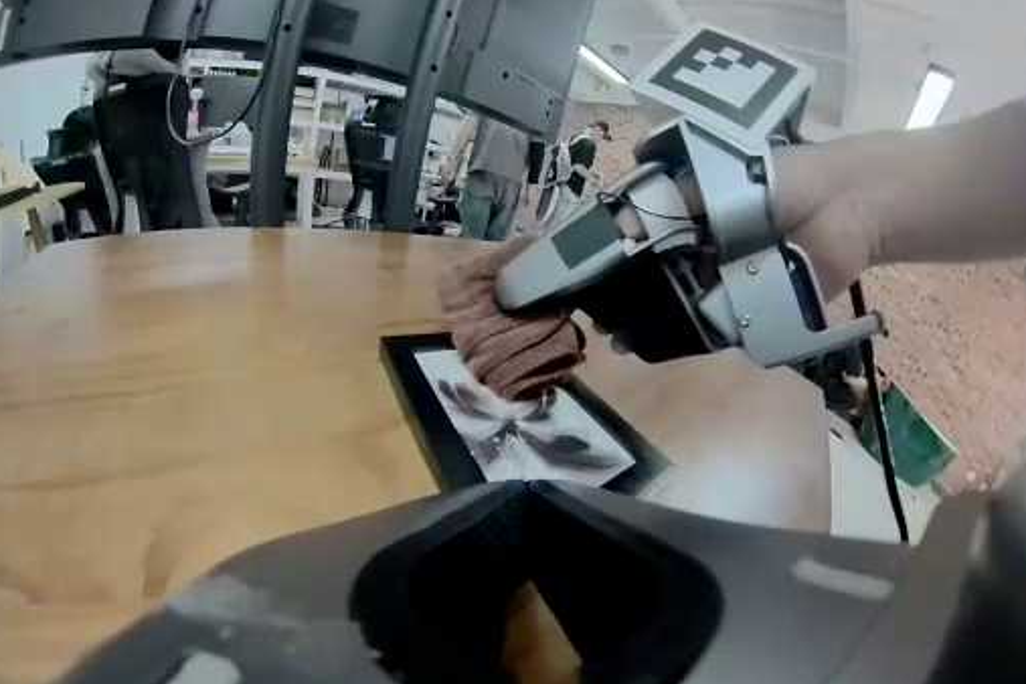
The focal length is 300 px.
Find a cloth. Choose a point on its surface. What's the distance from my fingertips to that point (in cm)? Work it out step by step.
Where the fingertips would meet: pixel (532, 469), depth ≈ 11.0 cm
Cloth: pixel (517, 355), depth ≈ 16.4 cm
Forward = object depth - fingertip depth = 16.4 - 11.0 = 5.4 cm
Right of the fingertips ≈ -0.5 cm
Down from the fingertips ≈ -3.9 cm
Straight-line distance = √(forward² + right² + down²) = √(5.4² + (-0.5)² + (-3.9)²) = 6.7 cm
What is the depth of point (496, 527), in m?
0.087
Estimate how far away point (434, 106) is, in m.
0.403
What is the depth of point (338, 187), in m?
2.842
